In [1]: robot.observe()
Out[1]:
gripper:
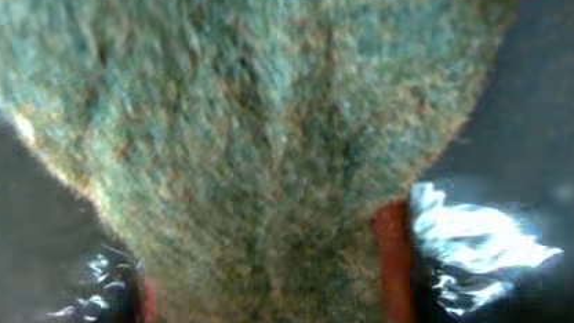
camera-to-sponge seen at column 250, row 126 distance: 2.7 in
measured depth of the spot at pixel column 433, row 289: 3.8 in
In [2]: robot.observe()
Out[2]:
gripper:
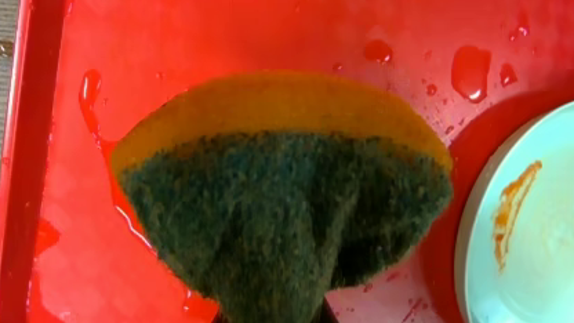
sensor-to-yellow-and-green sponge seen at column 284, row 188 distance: 2.8 in
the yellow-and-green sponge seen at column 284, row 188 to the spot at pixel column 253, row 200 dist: 0.2 in
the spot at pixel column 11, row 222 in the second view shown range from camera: 7.1 in
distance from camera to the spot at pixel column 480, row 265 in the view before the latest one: 3.7 in
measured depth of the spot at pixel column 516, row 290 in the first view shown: 3.9 in
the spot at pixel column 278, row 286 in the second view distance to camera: 2.7 in
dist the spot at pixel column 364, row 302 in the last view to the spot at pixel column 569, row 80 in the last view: 7.3 in
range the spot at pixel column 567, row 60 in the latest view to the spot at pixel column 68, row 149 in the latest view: 11.2 in
